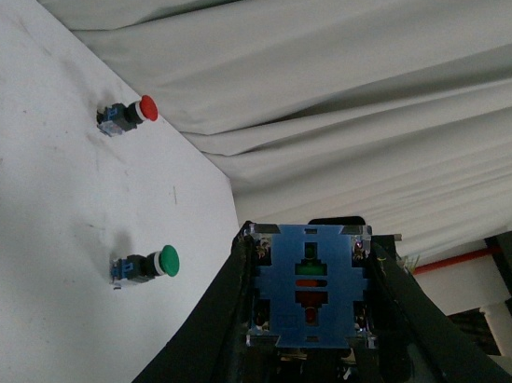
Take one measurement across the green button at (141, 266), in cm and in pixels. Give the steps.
Actual size ≈ 8.3 cm
Endpoints: (109, 273), (179, 259)
Apparent size = √((179 - 109)² + (273 - 259)²) = 71 px
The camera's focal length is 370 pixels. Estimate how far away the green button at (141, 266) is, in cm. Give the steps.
Distance = focal length · actual size / apparent size = 370 · 8.3 / 71 = 43.3 cm
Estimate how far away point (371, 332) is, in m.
0.085
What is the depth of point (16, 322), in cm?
30.5
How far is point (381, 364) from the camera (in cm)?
8.4
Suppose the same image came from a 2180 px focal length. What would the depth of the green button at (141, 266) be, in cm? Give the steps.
Distance = focal length · actual size / apparent size = 2180 · 8.3 / 71 = 254.8 cm
